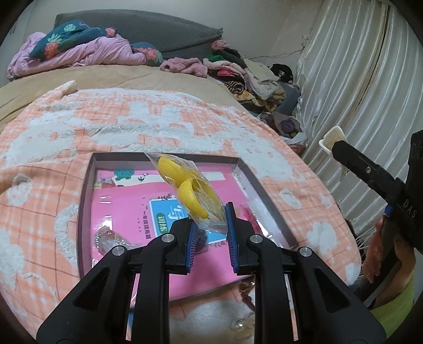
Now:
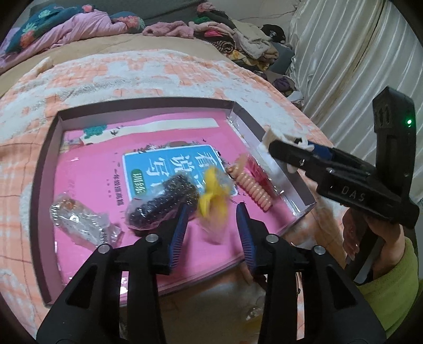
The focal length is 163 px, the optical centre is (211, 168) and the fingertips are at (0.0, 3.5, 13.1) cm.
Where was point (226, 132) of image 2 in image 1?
[231, 185]
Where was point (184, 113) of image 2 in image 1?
[197, 166]
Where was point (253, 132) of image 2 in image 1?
[253, 186]
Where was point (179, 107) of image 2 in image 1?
[193, 161]
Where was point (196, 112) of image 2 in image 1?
[207, 166]
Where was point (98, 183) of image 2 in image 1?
[130, 220]
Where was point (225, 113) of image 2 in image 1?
[231, 167]
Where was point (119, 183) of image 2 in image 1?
[147, 222]
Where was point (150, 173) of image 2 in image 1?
[170, 217]
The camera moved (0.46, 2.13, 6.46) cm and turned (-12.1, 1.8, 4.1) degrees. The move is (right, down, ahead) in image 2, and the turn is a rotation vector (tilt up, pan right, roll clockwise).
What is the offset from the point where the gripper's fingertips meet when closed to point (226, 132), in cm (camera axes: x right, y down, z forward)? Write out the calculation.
Match in image 1: (231, 185)
Lens distortion: small
Corrected for the turn = (231, 185) rotated by (12.1, -1.8, -4.1) degrees = (226, 149)
Shift in y = 149 - 132 = 17 px
Pixels from centre = 149 - 168 = -19 px
Depth = (focal length * move down - pixels from centre * move ahead) / shift = (163 * 2.13 - (-19) * 6.46) / 17 = (347.19 - (-122.74)) / 17 = 469.93 / 17 = 27.6 cm
Right of the camera ≈ 2.7 cm
Down from the camera ≈ -6.1 cm
Offset = (right, down, depth) - fingertips = (2.7, -6.1, 27.6) - (0.0, 3.5, 13.1) = (2.7, -9.6, 14.5) cm
Between the fingers? no
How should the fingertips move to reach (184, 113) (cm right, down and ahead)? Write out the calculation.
Match in image 1: (197, 166)
Lens distortion: too large to triangulate
Depth ≈ 25.5 cm
Right of the camera ≈ -4.4 cm
Down from the camera ≈ -9.1 cm
Offset = (right, down, depth) - fingertips = (-4.4, -9.1, 25.5) - (0.0, 3.5, 13.1) = (-4.4, -12.6, 12.4) cm
Between the fingers? no
